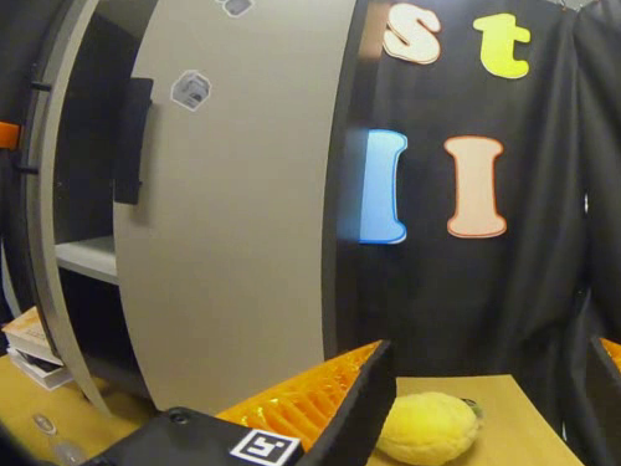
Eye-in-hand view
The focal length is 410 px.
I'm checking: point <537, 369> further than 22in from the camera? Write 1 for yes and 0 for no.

1

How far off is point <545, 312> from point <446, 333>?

Approximately 302mm.

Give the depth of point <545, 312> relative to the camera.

Its depth is about 984mm.

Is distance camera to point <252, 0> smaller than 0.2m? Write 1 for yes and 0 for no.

0

